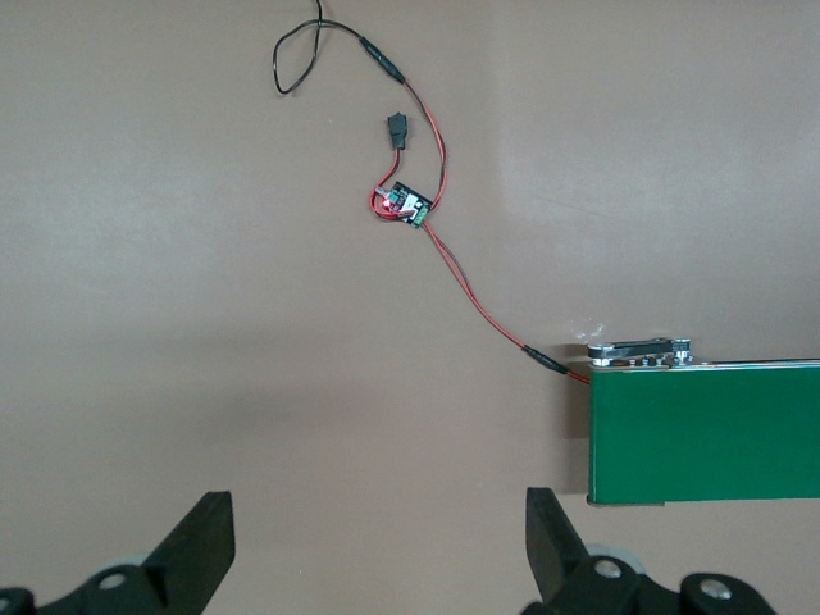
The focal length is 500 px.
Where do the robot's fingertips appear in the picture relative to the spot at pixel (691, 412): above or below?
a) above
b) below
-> b
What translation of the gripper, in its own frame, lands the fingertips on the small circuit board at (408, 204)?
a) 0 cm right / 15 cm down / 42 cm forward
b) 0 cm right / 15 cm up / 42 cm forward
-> b
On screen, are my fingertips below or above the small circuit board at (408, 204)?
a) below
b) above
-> a
